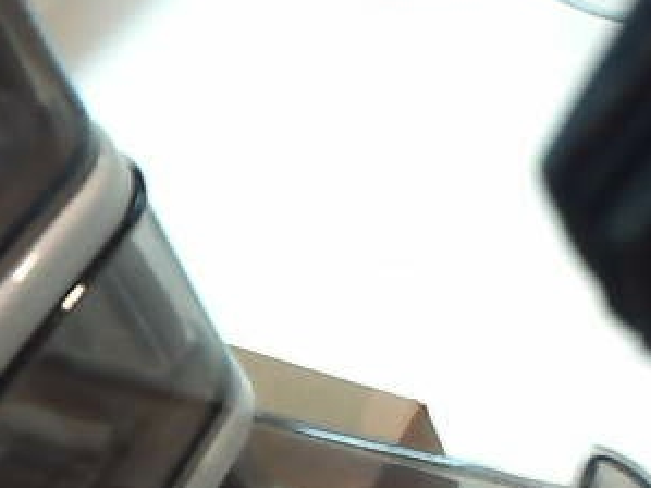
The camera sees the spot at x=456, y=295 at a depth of 0.37 meters.
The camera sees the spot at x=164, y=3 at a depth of 0.62 meters.
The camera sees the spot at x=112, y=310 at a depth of 0.15 meters.
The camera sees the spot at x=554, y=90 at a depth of 0.44 meters.
